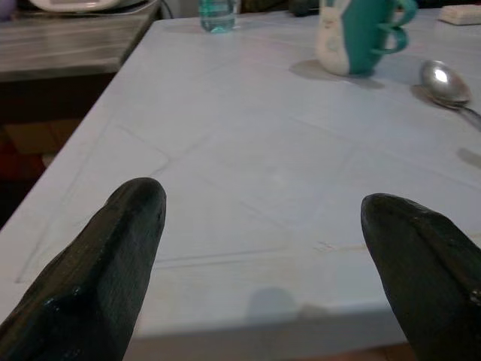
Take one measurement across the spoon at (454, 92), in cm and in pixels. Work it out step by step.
True span: about 2.9 cm
Endpoints: (445, 106), (463, 81)
Apparent span = sqrt((463 - 445)^2 + (106 - 81)^2) = 31 px
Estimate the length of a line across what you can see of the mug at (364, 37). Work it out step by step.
True span: about 9.4 cm
Endpoints: (317, 37), (407, 37)
Apparent span = 407 - 317 = 90 px
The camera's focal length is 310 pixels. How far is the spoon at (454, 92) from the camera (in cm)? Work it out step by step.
Depth = focal length * true span / apparent span = 310 * 2.9 / 31 = 29.0 cm
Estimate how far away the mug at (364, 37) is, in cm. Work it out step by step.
Depth = focal length * true span / apparent span = 310 * 9.4 / 90 = 32.4 cm
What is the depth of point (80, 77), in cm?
44.8
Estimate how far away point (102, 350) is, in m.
0.062
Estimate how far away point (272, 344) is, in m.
0.138
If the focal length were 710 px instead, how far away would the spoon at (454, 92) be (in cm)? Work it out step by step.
Depth = focal length * true span / apparent span = 710 * 2.9 / 31 = 66.4 cm
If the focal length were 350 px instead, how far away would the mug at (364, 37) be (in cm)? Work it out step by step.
Depth = focal length * true span / apparent span = 350 * 9.4 / 90 = 36.6 cm
